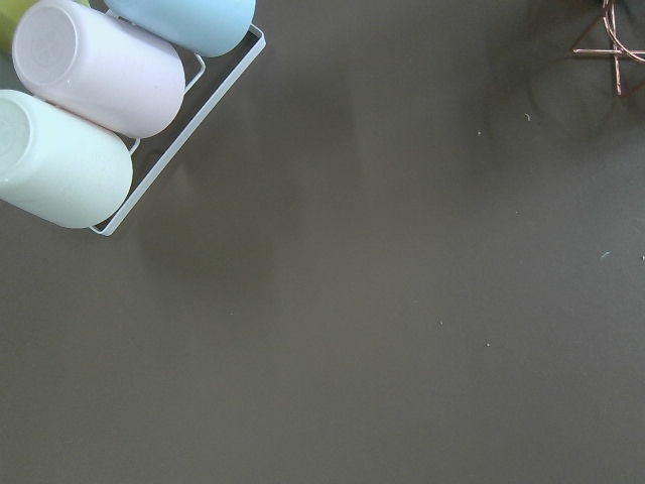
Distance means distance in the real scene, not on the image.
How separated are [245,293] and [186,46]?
7.71 inches

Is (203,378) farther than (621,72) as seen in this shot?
No

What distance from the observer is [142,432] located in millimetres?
384

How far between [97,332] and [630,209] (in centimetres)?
46.7

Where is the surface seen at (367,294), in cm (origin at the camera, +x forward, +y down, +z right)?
(39.7, 4.2, 3.8)

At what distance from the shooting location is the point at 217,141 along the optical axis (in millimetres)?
417

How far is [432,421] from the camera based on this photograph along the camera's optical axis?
382mm

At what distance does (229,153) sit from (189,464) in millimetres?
262

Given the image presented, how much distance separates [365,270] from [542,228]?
0.514ft

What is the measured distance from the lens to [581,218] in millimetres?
403

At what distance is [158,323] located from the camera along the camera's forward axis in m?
0.396

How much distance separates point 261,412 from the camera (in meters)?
0.385

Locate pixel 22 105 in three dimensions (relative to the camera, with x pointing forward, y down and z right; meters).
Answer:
(0.257, -0.077, -0.165)

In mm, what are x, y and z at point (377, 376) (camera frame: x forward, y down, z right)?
(388, 109, 45)

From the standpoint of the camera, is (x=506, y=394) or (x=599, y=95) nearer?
(x=506, y=394)

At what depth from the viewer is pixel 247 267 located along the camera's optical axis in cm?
40.1

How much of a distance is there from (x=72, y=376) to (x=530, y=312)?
38.7 cm

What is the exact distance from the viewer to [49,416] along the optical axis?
386 millimetres

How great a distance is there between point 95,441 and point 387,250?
0.289 metres

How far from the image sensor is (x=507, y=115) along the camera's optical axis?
0.416m
